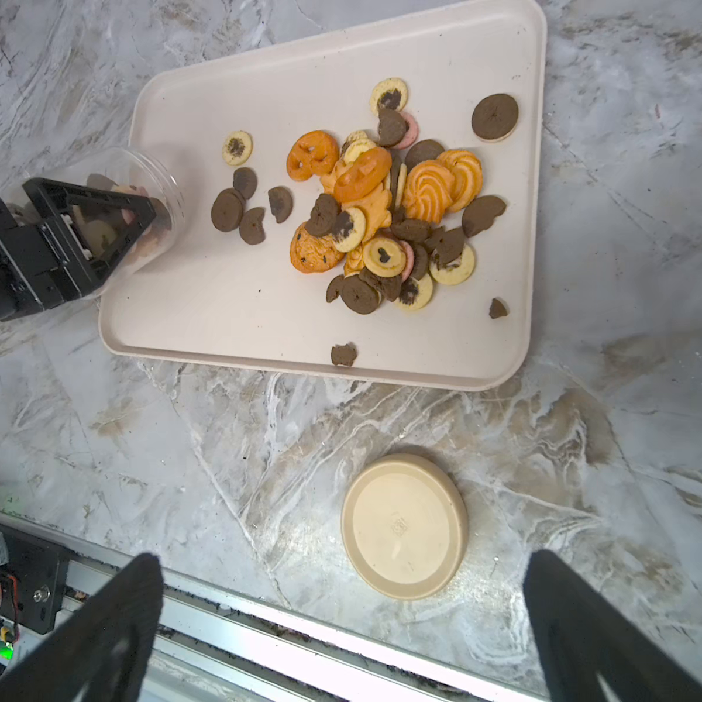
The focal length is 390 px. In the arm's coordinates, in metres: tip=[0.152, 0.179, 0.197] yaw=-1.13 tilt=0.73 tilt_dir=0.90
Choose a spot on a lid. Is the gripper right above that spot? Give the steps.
Lid: at (403, 525)
Going straight down, the gripper lands at: (445, 481)
Gap right in the picture ≈ -0.027 m
Gap up in the picture ≈ -0.027 m
Picture right, in the arm's axes = (cos(yaw), sin(yaw)) = (cos(-1.13), sin(-1.13)) = (0.427, -0.904)
Picture up, in the arm's axes = (-sin(yaw), cos(yaw)) = (0.904, 0.427)
Move = gap right × picture right + gap up × picture up = -0.027 × (0.427, -0.904) + (-0.027) × (0.904, 0.427) = (-0.036, 0.013) m
Target = tip + move = (0.152, 0.179) + (-0.036, 0.013) = (0.116, 0.192) m
Distance to move = √((-0.036)² + 0.013²) = 0.038 m
Lined up (within 0.02 m)? 0.038 ≥ 0.02, so no
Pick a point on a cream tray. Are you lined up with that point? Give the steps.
Cream tray: at (216, 304)
Going straight down, the gripper lands at: (445, 481)
Gap right in the picture ≈ -0.193 m
Gap up in the picture ≈ 0.130 m
Picture right, in the arm's axes = (cos(yaw), sin(yaw)) = (cos(-1.13), sin(-1.13)) = (0.427, -0.904)
Picture up, in the arm's axes = (-sin(yaw), cos(yaw)) = (0.904, 0.427)
Move = gap right × picture right + gap up × picture up = -0.193 × (0.427, -0.904) + 0.130 × (0.904, 0.427) = (0.035, 0.230) m
Target = tip + move = (0.152, 0.179) + (0.035, 0.230) = (0.187, 0.409) m
Distance to move = √(0.035² + 0.230²) = 0.233 m
Lined up (within 0.02 m)? 0.233 ≥ 0.02, so no
